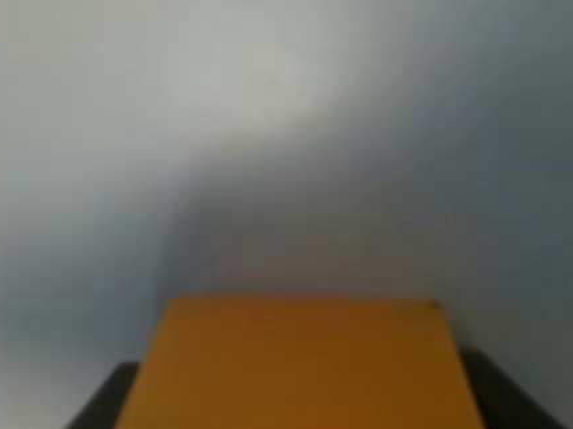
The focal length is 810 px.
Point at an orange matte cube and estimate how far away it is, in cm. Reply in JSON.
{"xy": [271, 404], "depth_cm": 9.7}
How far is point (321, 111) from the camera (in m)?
0.11
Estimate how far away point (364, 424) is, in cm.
9.4
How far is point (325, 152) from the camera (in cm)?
11.4
